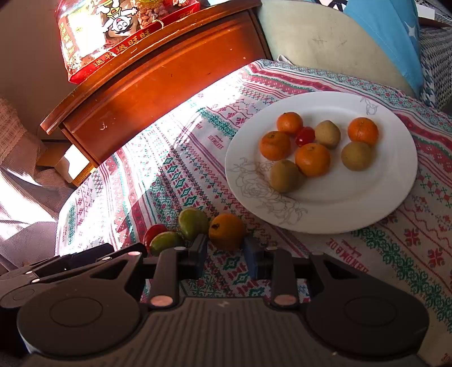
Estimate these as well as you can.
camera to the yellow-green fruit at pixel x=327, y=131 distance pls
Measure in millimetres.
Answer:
178
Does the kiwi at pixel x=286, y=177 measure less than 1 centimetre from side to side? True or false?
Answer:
false
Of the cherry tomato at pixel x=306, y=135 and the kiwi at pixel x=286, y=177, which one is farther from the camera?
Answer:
cherry tomato
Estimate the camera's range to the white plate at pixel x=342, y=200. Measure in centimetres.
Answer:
15.0
